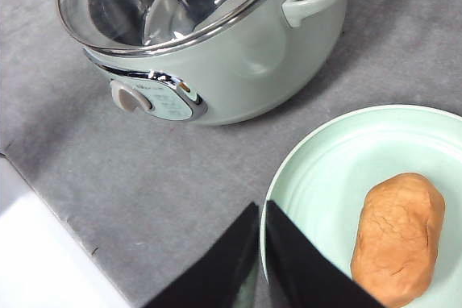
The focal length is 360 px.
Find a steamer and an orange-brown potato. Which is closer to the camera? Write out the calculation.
Steamer: at (239, 47), depth ≈ 26.3 cm
Orange-brown potato: at (399, 237), depth ≈ 22.6 cm
Comparison: 22.6 < 26.3
Closer: orange-brown potato
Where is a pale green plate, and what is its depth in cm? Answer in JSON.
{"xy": [335, 176], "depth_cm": 31.2}
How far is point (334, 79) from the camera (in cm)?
35.8
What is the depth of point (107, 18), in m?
0.35
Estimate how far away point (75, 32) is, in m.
0.30
